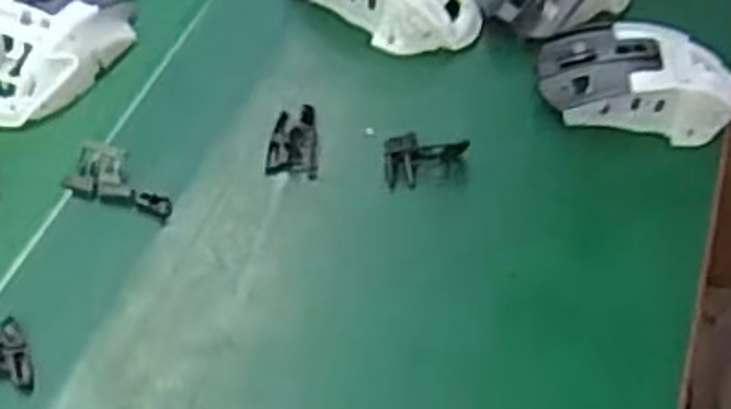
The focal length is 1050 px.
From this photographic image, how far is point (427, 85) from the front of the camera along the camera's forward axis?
56.8 cm

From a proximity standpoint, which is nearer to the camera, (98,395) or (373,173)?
(98,395)

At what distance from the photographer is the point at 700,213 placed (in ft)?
1.727

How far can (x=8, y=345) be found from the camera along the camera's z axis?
444 millimetres

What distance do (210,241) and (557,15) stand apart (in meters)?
0.236

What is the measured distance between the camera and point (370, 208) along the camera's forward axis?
516 millimetres

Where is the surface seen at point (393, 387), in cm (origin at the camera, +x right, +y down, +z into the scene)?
(1.2, 8.0, 45.8)

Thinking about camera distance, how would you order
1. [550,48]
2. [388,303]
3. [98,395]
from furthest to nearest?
[550,48] → [388,303] → [98,395]

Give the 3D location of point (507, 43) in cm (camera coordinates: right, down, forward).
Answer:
(8.0, -9.1, 58.5)

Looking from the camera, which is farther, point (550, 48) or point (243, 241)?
point (550, 48)

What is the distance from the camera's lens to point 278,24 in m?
0.579

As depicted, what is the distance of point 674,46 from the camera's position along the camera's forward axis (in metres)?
0.553

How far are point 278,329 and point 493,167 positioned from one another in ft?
0.478

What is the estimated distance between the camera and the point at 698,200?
0.533m

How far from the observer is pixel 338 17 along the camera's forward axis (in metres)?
0.594

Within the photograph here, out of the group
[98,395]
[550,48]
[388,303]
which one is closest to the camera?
[98,395]

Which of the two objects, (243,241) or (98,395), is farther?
(243,241)

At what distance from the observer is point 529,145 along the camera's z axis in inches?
21.65

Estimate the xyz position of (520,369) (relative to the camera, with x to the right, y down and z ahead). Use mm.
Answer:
(69, 73, 465)

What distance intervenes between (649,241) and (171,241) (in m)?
0.231

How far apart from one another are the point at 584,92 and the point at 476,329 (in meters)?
0.149

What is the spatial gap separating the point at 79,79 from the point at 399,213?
182mm

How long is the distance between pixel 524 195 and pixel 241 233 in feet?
0.475
